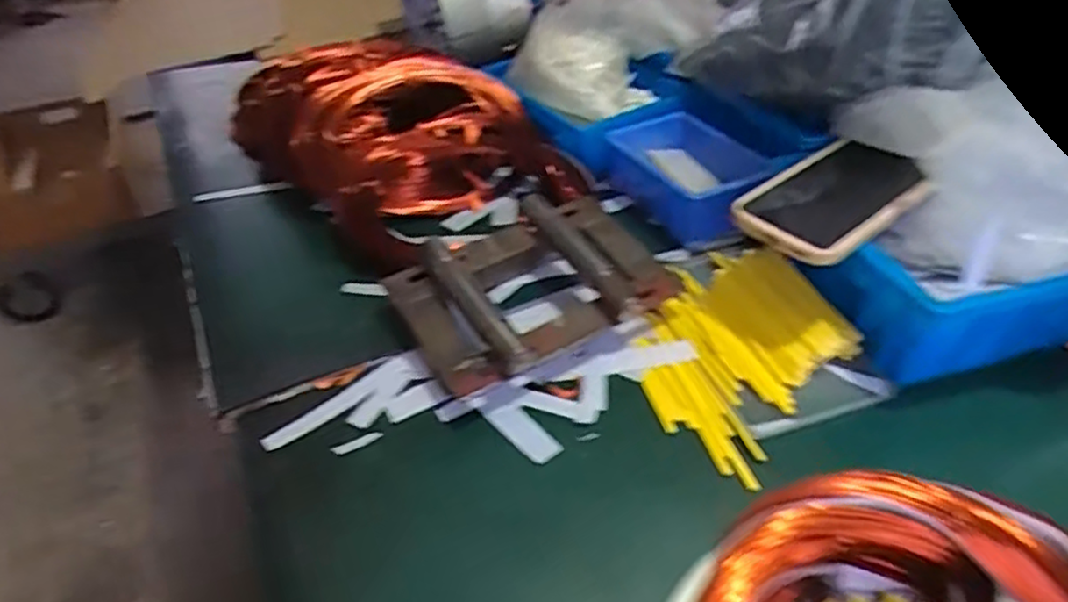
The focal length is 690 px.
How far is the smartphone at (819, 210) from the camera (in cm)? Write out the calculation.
Opposite edges: (766, 246), (911, 158)
True span parallel to the image plane ≈ 12.3 cm
Span in pixels = √((911 − 766)² + (246 − 158)²) = 170 px
Depth = focal length × true span ÷ span in pixels = 690 × 12.3 ÷ 170 = 49.9 cm
